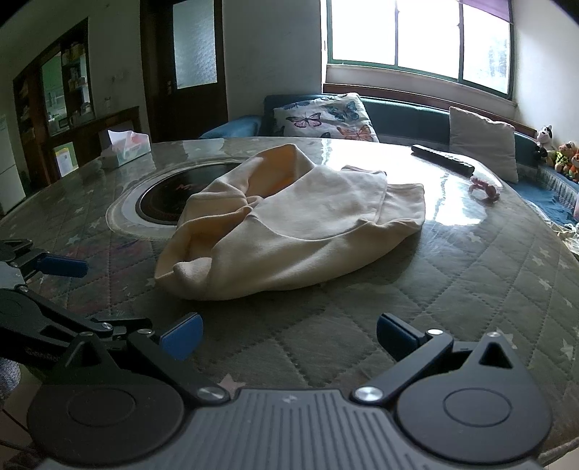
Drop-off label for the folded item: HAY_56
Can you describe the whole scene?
A crumpled cream cloth lies on a table with a grey quilted covering, with black gripper parts with blue pads in the foreground. A tissue box, a long black object and a reddish-brown ring-shaped item are also on the table. Behind it are a dark blue sofa with cushions, a bright window, and a dark wooden door with a frosted panel.
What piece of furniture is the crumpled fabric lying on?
Table
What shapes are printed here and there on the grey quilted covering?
Pale stars
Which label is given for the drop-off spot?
The drop-off label is HAY_56.
The garment at (x=290, y=231) vs the black remote at (x=443, y=159): is the first one farther from the camera?
No.
